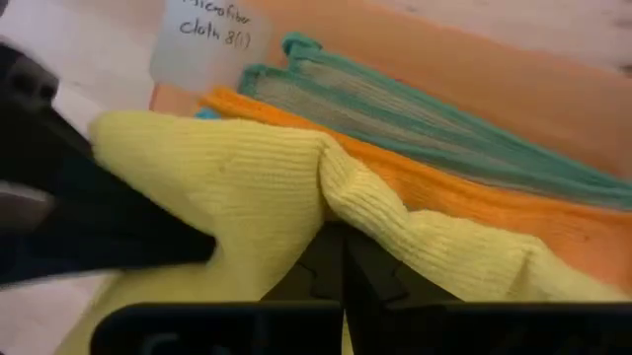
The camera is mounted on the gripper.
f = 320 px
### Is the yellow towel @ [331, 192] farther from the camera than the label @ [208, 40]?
No.

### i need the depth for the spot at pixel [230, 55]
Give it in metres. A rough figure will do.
Depth: 0.17 metres.

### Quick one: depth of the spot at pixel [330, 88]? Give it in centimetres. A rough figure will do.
Its depth is about 15 centimetres.

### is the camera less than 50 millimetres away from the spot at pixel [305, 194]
No.

